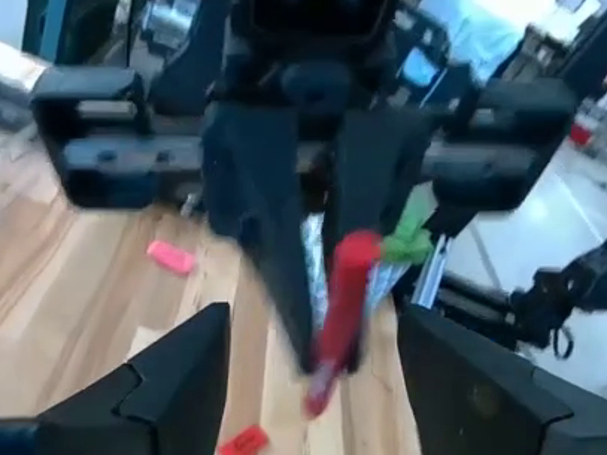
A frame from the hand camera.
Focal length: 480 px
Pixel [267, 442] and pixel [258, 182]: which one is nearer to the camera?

pixel [258, 182]

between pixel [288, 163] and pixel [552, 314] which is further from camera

pixel [552, 314]

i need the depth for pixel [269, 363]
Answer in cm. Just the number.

49.4

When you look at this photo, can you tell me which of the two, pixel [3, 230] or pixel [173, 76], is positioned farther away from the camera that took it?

pixel [173, 76]

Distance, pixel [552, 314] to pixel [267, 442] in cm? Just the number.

52.0

